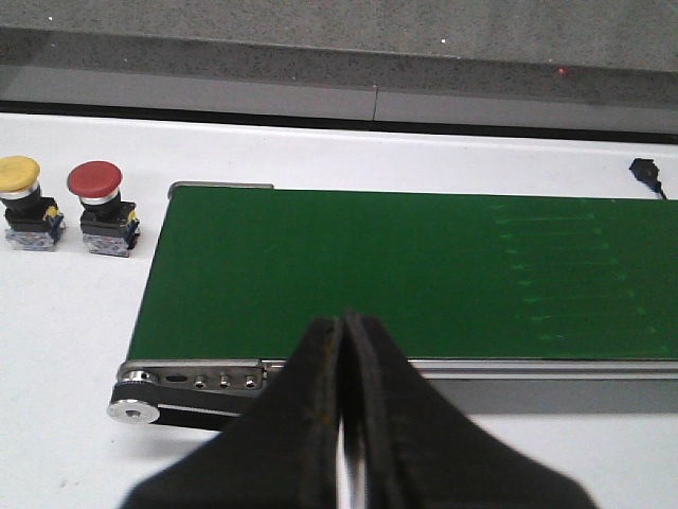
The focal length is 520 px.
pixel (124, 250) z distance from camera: 43.1 cm.
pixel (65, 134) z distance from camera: 54.2 cm.
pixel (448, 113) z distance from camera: 58.1 cm.
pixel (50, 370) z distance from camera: 36.1 cm.
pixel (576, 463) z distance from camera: 34.5 cm.
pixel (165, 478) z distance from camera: 5.9 cm.
